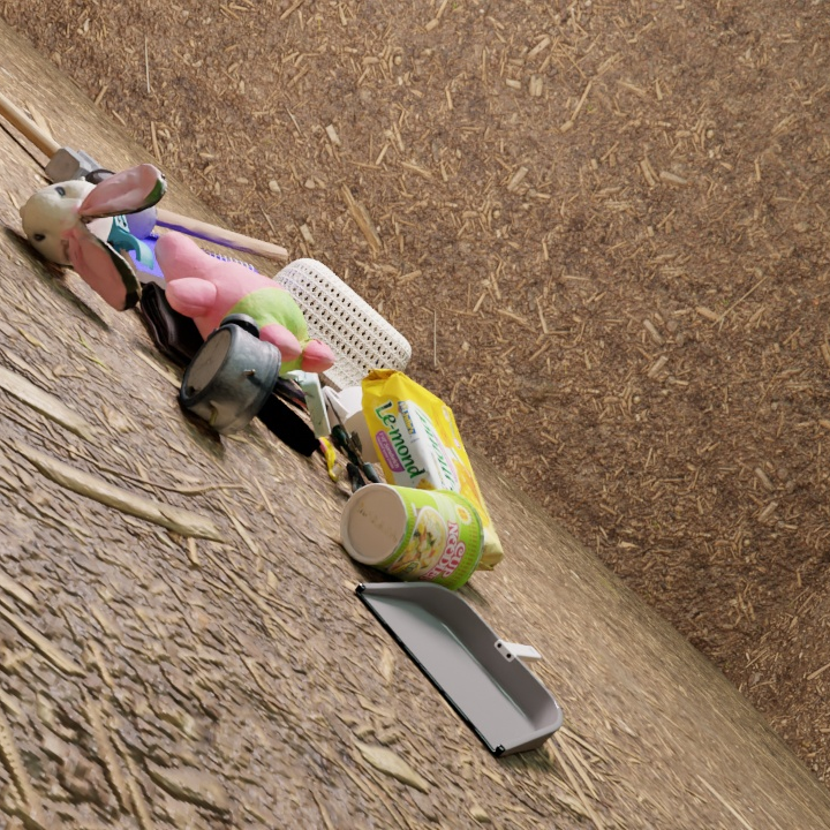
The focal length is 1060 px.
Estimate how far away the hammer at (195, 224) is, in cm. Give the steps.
Edge pixels: (86, 173), (282, 262)
Physical size across the line of sight ≈ 27.7 cm
Size in the image = sqrt((282 - 86)^2 + (262 - 173)^2) = 215 px
Distance from the camera = focal length * physical size / size in the image = 1060 * 27.7 / 215 = 136.6 cm
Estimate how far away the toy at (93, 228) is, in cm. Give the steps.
Edge pixels: (123, 169), (123, 311)
Physical size across the line of sight ≈ 13.1 cm
Size in the image = 311 - 169 = 142 px
Distance from the camera = focal length * physical size / size in the image = 1060 * 13.1 / 142 = 97.8 cm
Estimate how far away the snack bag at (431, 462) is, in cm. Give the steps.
Edge pixels: (407, 376), (478, 569)
Physical size across the line of sight ≈ 23.7 cm
Size in the image = sqrt((478 - 407)^2 + (569 - 376)^2) = 206 px
Distance from the camera = focal length * physical size / size in the image = 1060 * 23.7 / 206 = 122.0 cm
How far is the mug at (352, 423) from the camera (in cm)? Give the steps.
Edge pixels: (349, 386), (367, 462)
Physical size across the line of sight ≈ 9.9 cm
Size in the image = sqrt((367 - 349)^2 + (462 - 386)^2) = 78 px
Distance from the camera = focal length * physical size / size in the image = 1060 * 9.9 / 78 = 134.5 cm
